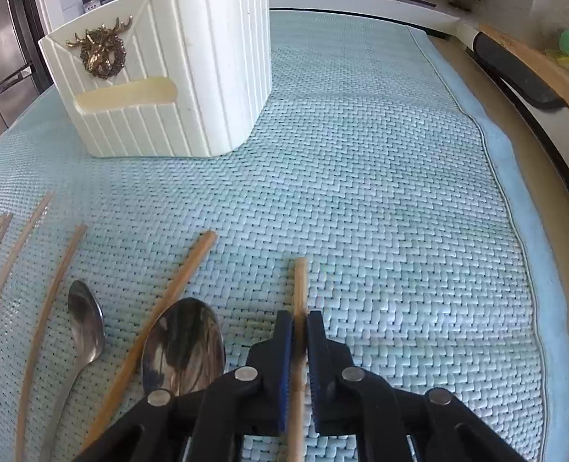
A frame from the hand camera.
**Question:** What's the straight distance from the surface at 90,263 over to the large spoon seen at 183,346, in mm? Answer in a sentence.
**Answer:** The distance of the surface at 90,263 from the large spoon seen at 183,346 is about 100 millimeters.

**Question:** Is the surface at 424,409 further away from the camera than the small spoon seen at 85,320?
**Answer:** nope

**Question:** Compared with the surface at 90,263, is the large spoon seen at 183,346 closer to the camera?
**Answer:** yep

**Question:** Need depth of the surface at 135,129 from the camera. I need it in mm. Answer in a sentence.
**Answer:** The z-distance from the camera to the surface at 135,129 is 175 millimeters.

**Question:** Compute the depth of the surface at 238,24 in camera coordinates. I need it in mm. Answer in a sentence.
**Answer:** The depth of the surface at 238,24 is 132 millimeters.

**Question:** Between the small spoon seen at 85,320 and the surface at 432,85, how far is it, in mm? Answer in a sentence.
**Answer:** The small spoon seen at 85,320 lies at a distance from the surface at 432,85 of about 385 millimeters.

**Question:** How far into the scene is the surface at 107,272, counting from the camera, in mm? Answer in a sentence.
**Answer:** Seen from the camera, the surface at 107,272 lies at a depth of 143 millimeters.

